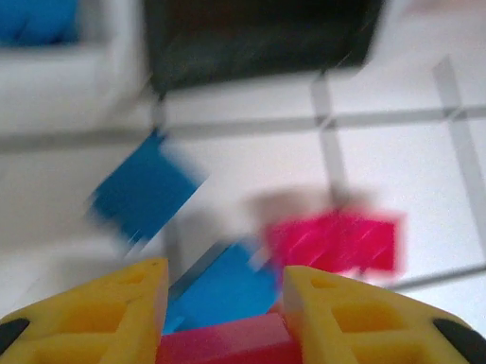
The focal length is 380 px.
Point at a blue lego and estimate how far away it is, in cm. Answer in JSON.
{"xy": [144, 193], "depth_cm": 16.1}
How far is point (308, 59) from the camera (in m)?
0.188
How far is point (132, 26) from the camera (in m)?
0.147
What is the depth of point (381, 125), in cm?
23.6
